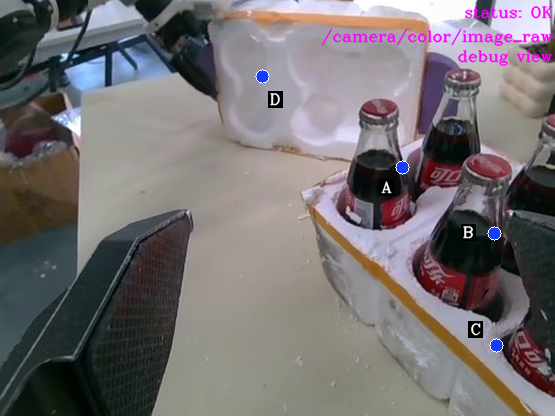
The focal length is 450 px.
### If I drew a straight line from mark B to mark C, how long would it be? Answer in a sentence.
The vector from mark B to mark C has a length of 65 mm.

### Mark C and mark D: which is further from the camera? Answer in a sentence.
Comparing how far mark C and mark D are from the camera, the farther is mark D.

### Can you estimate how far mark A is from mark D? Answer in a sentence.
As the crow flies, mark D to mark A is 256 mm.

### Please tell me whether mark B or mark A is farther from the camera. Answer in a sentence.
Of the two, mark B and mark A, the farther is mark A.

